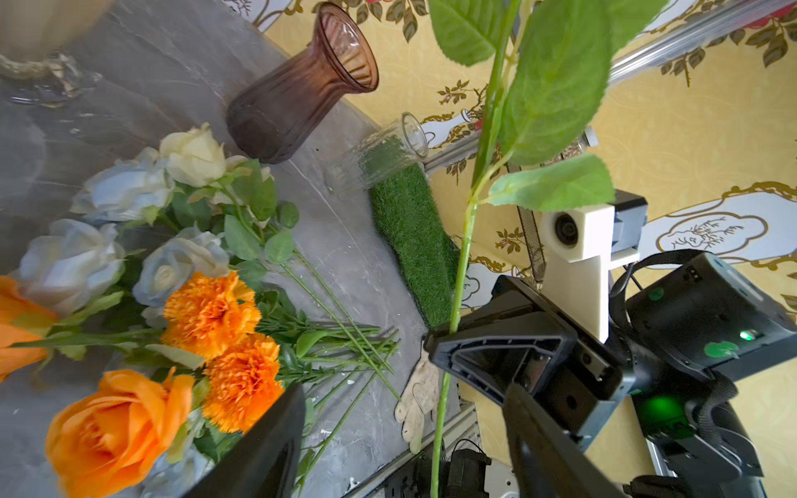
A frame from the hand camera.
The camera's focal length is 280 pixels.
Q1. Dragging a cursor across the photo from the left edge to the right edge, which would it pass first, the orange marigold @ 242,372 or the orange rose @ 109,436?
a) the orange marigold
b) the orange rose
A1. b)

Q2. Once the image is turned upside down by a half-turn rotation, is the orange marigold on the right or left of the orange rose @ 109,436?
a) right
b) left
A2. b)

